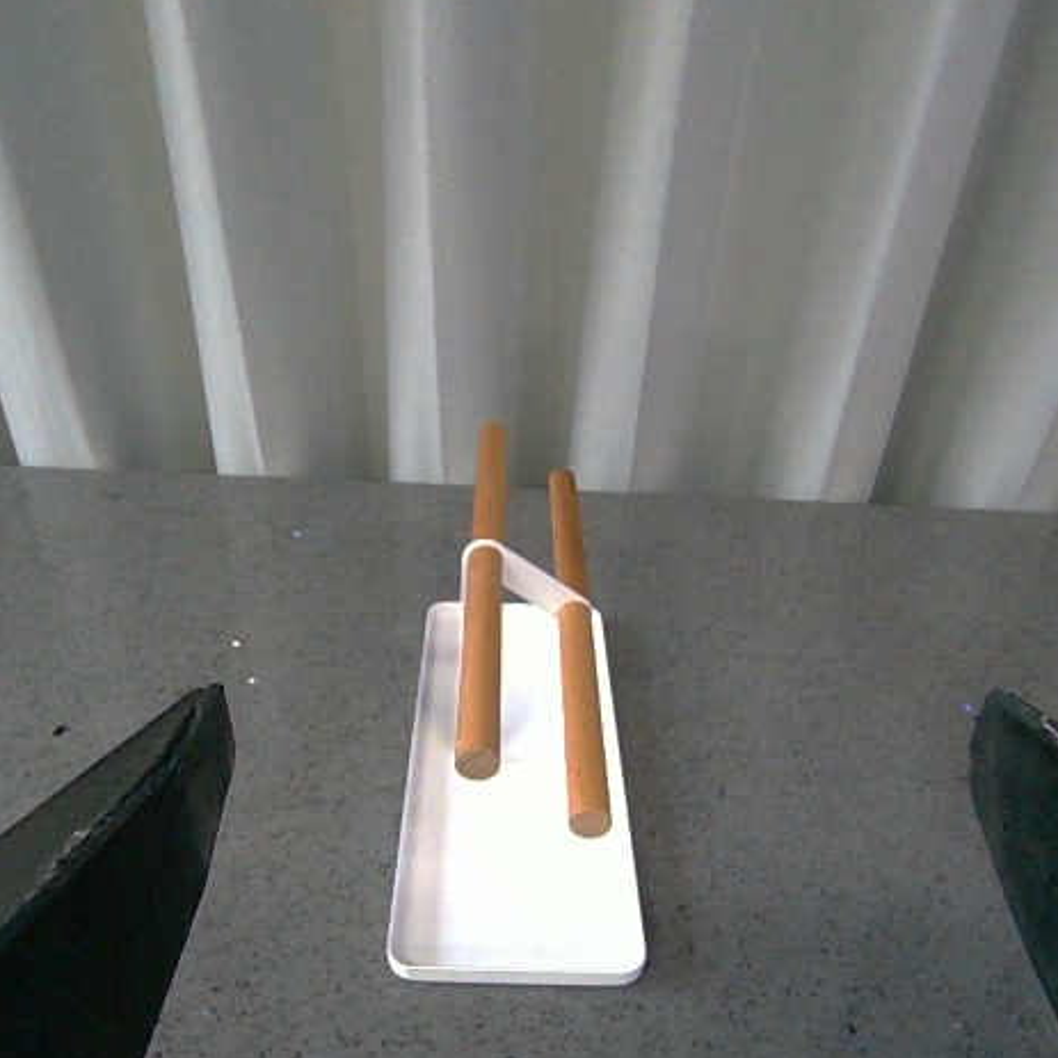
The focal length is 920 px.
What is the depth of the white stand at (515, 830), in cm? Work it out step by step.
Physical size ≈ 17.3 cm
Opposite edges: (515, 554), (515, 981)
Size in the image = 981 − 554 = 427 px
Distance from the camera = focal length × physical size / size in the image = 920 × 17.3 / 427 = 37.3 cm
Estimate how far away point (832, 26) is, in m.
0.556
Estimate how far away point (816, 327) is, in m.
0.668
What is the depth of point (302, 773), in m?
0.461
